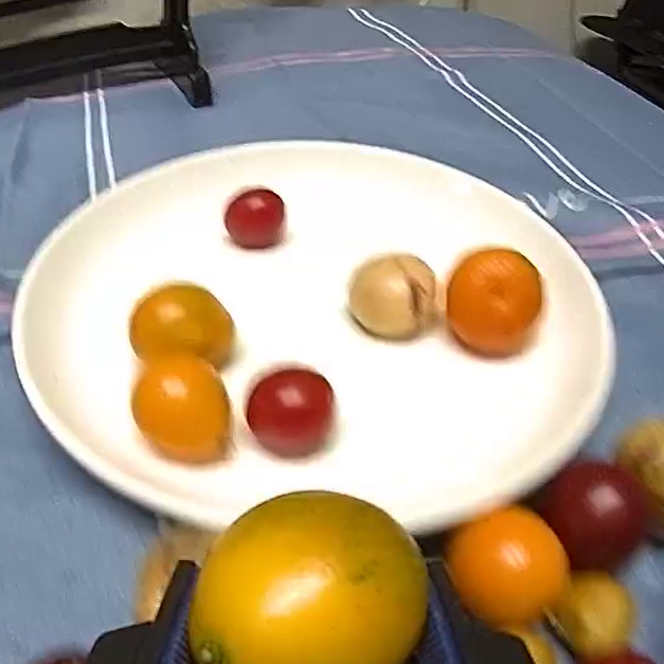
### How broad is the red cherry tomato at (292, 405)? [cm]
3.0 centimetres, roughly.

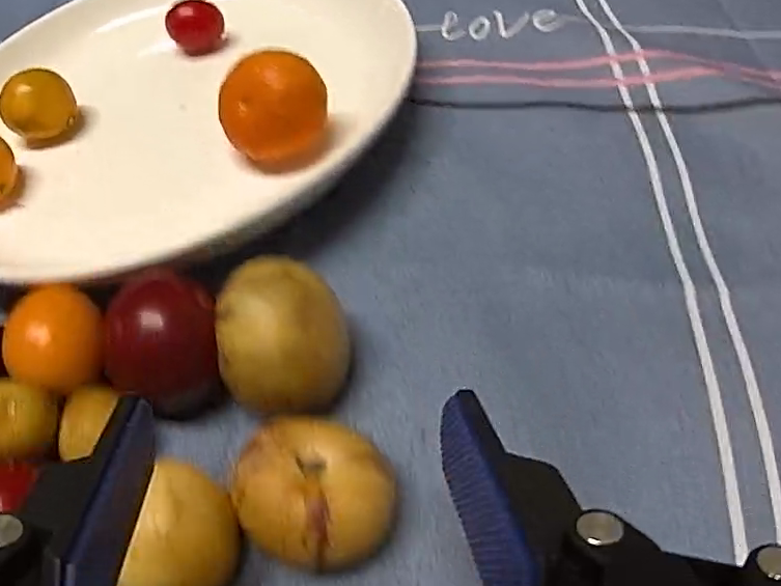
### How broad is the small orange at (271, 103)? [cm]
4.2 centimetres, roughly.

